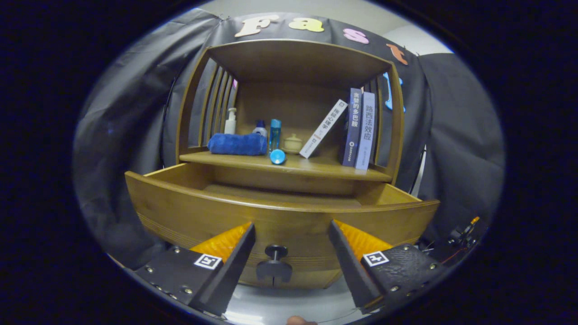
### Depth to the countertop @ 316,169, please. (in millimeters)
310 millimeters.

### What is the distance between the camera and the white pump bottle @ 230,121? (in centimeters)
50.8 centimeters.

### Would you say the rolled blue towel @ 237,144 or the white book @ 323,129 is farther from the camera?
The white book.

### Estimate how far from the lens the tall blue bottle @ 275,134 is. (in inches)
21.0 inches.

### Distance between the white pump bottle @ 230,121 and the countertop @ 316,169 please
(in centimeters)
40.9 centimeters.

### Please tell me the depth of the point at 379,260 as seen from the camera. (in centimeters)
5.9 centimeters.

